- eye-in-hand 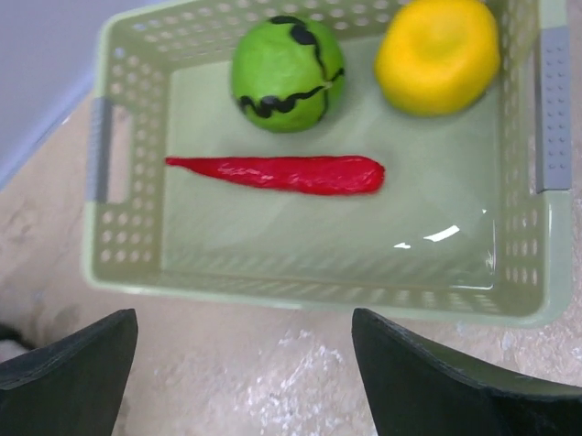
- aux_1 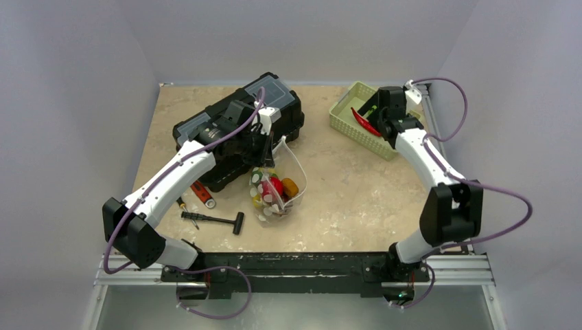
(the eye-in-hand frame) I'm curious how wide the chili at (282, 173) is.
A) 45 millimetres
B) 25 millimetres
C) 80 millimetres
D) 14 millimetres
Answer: B
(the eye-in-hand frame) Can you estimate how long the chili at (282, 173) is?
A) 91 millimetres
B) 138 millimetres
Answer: B
